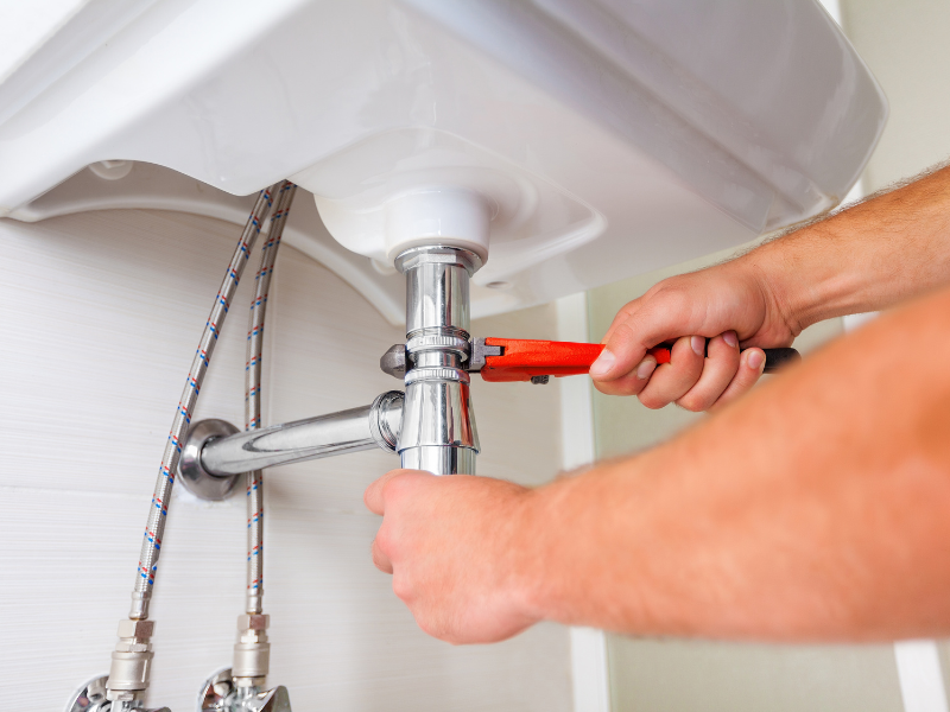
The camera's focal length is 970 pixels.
Q1. Which one is more distant from the lens: the point at (803, 269) or the chrome pipe joint @ (438, 362)?
1. the chrome pipe joint @ (438, 362) 2. the point at (803, 269)
A1. 2

Q2. Not the pixel distance, the real one: how far is the hose metal connector @ (131, 661) from the horizontal chrome pipe @ (287, 440)?
1. 0.067 metres 2. 0.104 metres 3. 0.161 metres 4. 0.249 metres
A2. 3

Q3. depth of the red pliers
1. 1.195 metres 2. 0.579 metres 3. 0.280 metres 4. 2.468 metres
A3. 2

Q4. Please estimate how far the chrome pipe joint @ (438, 362) lies from the red pliers @ (565, 358).
1. 0.447 metres 2. 0.079 metres 3. 0.251 metres 4. 0.140 metres
A4. 2

Q5. Give me the depth of the hose metal connector @ (131, 661).
1. 2.489 metres 2. 5.141 metres 3. 0.584 metres 4. 1.205 metres
A5. 3

